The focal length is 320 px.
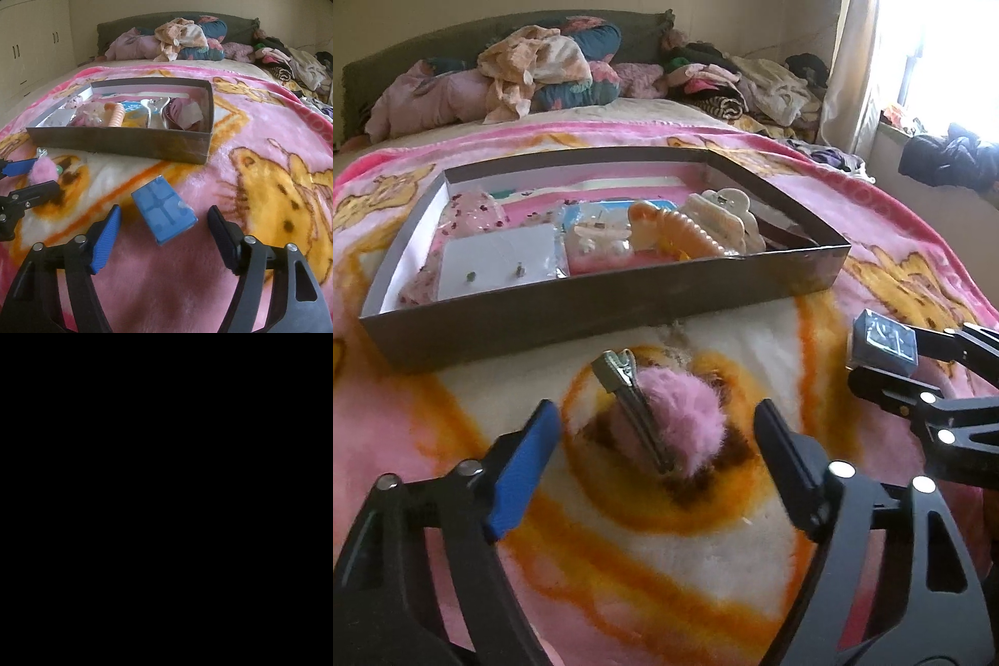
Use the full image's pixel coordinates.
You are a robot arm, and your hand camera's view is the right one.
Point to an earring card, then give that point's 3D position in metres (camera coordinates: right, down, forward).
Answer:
(495, 266), at (-0.082, -0.032, 0.135)

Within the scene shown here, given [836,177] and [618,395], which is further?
[836,177]

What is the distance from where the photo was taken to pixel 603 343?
0.495ft

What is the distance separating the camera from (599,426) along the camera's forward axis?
119 mm

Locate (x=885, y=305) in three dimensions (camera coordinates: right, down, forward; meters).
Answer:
(0.174, -0.020, 0.205)

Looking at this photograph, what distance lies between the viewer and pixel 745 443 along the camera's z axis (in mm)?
126

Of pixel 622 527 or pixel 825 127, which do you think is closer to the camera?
pixel 622 527

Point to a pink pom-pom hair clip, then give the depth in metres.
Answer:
(685, 425), 0.094 metres

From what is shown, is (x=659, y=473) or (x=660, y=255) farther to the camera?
(x=660, y=255)

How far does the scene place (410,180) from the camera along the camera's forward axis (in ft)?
0.977

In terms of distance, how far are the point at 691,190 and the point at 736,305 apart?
0.606 feet

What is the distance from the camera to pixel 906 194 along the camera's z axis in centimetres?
113.6

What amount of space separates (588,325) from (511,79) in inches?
43.20

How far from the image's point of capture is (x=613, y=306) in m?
0.145

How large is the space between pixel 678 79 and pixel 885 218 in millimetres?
1411

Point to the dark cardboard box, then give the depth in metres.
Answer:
(602, 318), 0.148 metres

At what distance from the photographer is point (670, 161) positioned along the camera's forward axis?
0.319 metres

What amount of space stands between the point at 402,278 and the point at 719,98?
158.5 cm

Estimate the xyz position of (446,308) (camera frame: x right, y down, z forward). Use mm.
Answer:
(-90, -9, 107)

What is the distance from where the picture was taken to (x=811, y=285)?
202 millimetres
